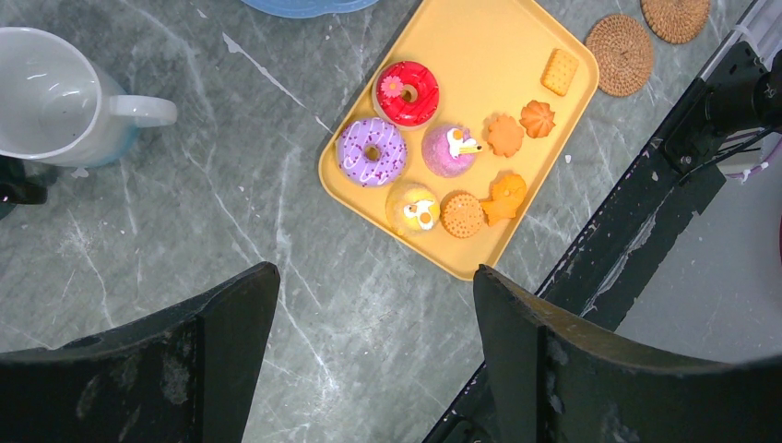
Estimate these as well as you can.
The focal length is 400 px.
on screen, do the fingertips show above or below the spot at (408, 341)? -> Above.
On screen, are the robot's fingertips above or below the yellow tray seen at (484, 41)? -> Below.
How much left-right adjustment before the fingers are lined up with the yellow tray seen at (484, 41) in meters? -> 0.107 m to the right.
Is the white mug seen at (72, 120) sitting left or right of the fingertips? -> Left.
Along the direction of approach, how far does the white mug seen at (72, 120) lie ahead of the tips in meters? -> 0.202 m.
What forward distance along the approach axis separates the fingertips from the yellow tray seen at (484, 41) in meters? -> 0.354 m.
